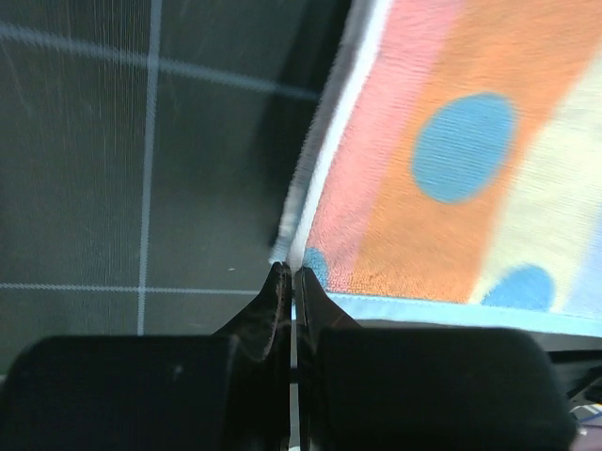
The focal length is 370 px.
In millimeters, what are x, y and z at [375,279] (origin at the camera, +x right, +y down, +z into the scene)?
(33, 24, 167)

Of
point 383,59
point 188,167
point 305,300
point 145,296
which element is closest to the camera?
point 305,300

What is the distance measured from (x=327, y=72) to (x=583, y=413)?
1.804 ft

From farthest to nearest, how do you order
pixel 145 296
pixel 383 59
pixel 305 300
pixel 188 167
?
pixel 145 296, pixel 188 167, pixel 383 59, pixel 305 300

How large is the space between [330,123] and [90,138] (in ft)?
0.280

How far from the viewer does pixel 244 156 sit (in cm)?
14.7

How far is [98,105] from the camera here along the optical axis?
12.4cm

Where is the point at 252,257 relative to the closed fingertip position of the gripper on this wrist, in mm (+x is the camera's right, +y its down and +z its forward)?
(-21, -3, 33)

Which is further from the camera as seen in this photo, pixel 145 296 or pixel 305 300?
pixel 145 296

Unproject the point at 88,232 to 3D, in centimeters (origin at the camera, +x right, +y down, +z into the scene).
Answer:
(-8.9, 0.2, 15.4)

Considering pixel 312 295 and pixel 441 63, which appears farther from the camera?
pixel 441 63

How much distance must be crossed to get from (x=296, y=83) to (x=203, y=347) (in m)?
0.119

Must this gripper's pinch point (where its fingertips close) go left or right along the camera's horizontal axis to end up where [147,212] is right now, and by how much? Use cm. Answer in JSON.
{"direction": "left", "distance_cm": 6.1}

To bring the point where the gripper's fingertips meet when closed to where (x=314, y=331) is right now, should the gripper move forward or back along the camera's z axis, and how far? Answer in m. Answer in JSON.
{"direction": "back", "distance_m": 0.069}

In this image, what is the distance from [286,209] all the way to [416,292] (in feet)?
0.245

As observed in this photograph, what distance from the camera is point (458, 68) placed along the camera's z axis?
0.433 ft

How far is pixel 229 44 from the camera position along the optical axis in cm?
12.1

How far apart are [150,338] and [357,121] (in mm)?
115

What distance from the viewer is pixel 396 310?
0.587ft

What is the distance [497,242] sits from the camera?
180 mm

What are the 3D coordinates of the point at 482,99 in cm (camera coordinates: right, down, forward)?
(6.9, -5.0, 14.1)

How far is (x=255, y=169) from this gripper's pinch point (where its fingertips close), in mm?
45

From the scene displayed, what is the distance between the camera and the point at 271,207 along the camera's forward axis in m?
0.166

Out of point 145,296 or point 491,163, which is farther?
point 145,296

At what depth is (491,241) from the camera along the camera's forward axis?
17.9cm

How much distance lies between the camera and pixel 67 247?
15.6 centimetres
